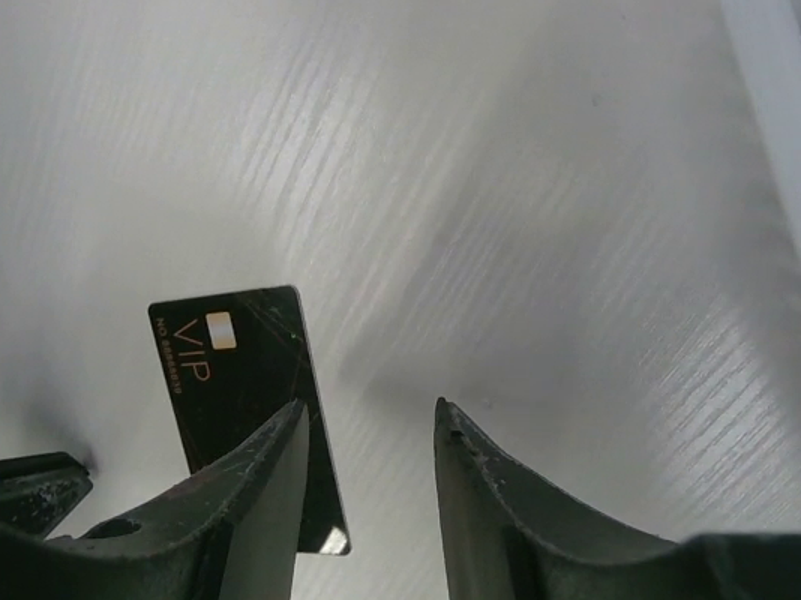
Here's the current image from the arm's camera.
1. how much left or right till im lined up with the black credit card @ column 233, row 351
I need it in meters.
I'd say 0.041 meters left.
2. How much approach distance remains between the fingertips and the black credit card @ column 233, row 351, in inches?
About 1.1 inches, forward only.
